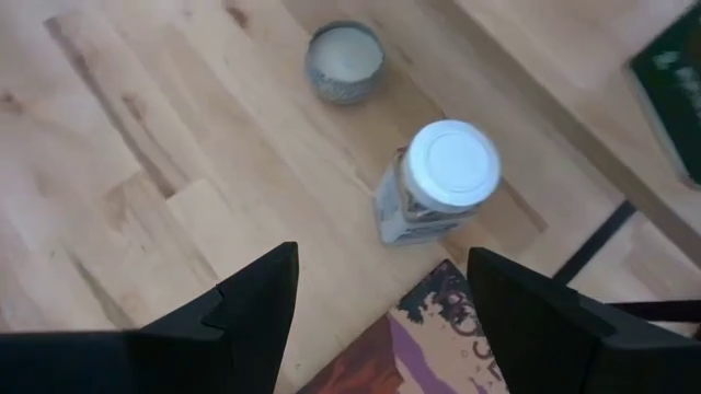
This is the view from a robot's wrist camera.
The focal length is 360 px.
Comparing how far the small round tin at (344, 60) and the white-lidded jar at (438, 181) are from the camera, the nearer is the white-lidded jar.
Comparing how far the surface at (260, 219) and the surface at (446, 95) are from the camera, the nearer is the surface at (260, 219).
Comparing how far the surface at (653, 27) and the surface at (424, 112) are from the camera, the nearer is the surface at (653, 27).
The range from the camera to the surface at (197, 187) is 262 millimeters.
The 3D distance between the small round tin at (344, 60) and the white-lidded jar at (438, 181) comes to 149 millimeters.
From the lens, the surface at (325, 238) is about 258 millimeters away.
